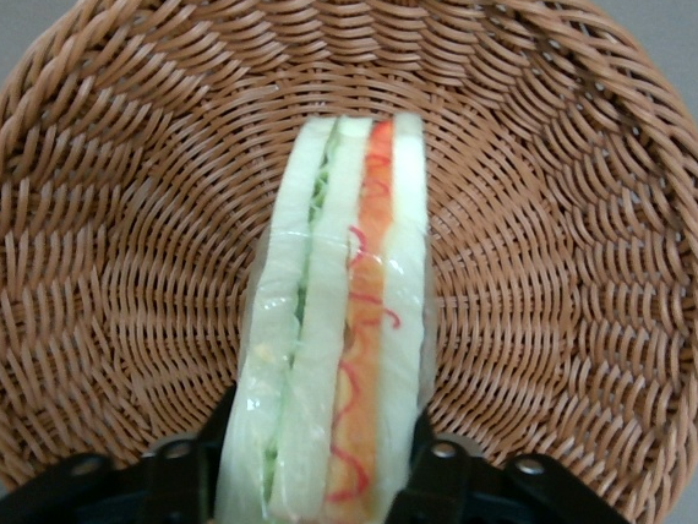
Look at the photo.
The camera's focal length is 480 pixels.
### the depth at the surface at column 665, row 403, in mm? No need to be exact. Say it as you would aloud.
One hundred seventy-seven millimetres

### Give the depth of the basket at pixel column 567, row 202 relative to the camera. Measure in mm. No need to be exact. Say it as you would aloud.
Two hundred two millimetres

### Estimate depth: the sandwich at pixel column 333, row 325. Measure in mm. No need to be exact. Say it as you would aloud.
One hundred thirty-seven millimetres

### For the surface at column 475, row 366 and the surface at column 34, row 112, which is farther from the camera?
The surface at column 475, row 366

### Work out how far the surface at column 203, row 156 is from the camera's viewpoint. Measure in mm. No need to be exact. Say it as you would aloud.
Two hundred eight millimetres

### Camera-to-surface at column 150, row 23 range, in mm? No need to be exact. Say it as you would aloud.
One hundred sixty-five millimetres

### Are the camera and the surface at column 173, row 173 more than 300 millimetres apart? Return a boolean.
False

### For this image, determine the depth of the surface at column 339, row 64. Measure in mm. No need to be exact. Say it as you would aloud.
Two hundred millimetres

